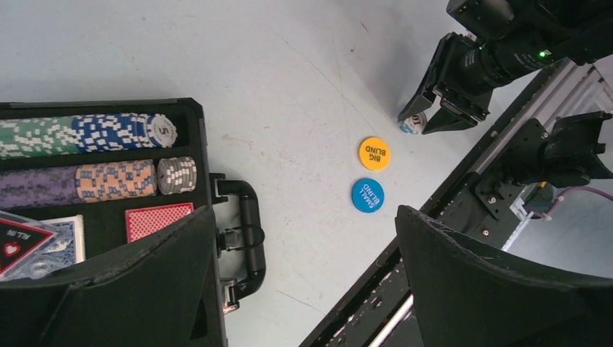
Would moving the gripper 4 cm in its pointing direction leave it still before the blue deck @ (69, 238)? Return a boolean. True
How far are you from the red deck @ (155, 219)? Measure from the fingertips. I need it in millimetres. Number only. 236
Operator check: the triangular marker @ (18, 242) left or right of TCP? left
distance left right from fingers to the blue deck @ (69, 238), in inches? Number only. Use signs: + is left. 9.1
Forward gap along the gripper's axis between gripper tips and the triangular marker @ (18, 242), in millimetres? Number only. 52
